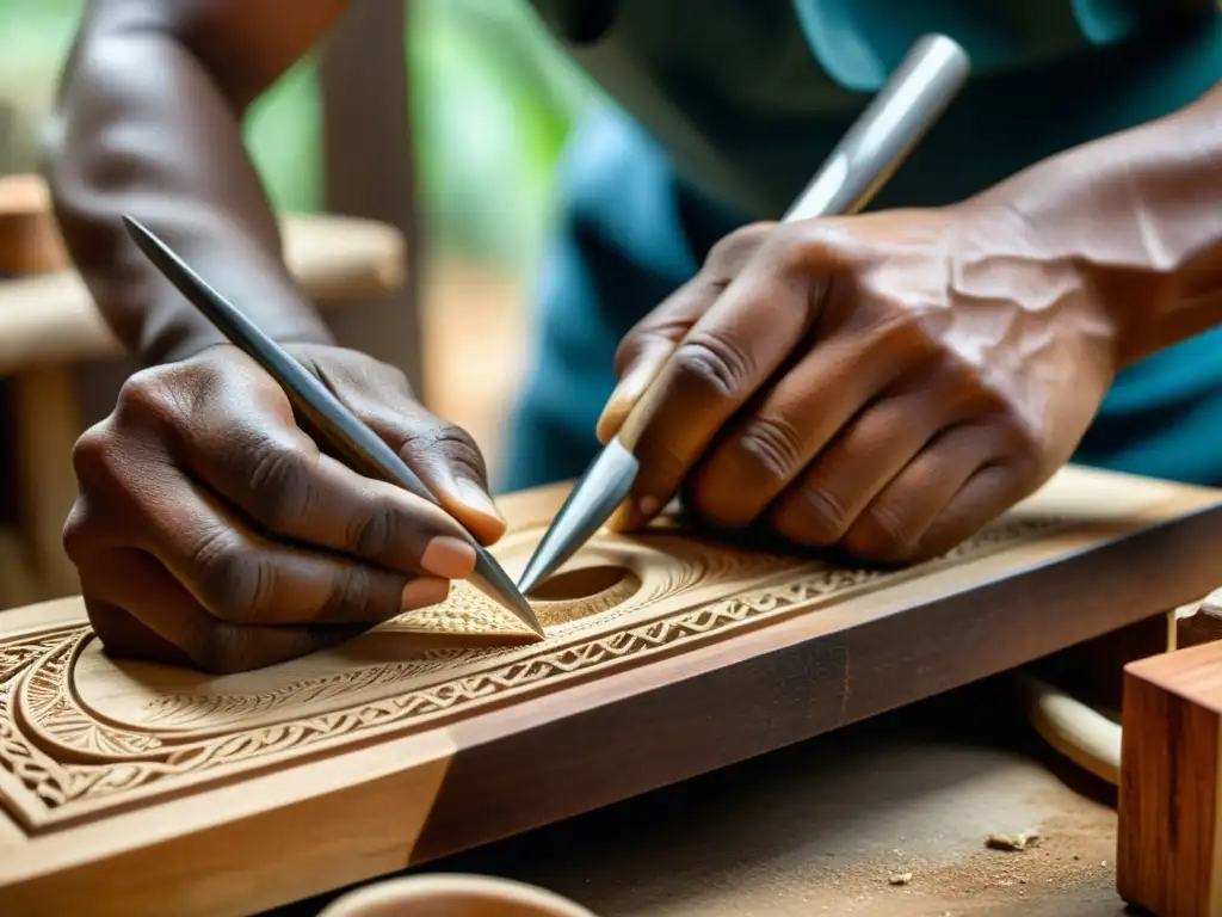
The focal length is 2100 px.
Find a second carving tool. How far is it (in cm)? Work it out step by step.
Position in the image: (821, 196)
Edge pixels: (523, 592), (954, 44)
Span in the image = √((954 − 523)² + (592 − 44)²) = 697 px
Actual span ≈ 18.0 cm
Depth = focal length × actual span ÷ span in the image = 2100 × 18.0 ÷ 697 = 54.2 cm
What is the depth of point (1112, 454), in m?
0.62
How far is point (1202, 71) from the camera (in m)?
0.61
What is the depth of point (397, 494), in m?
0.44
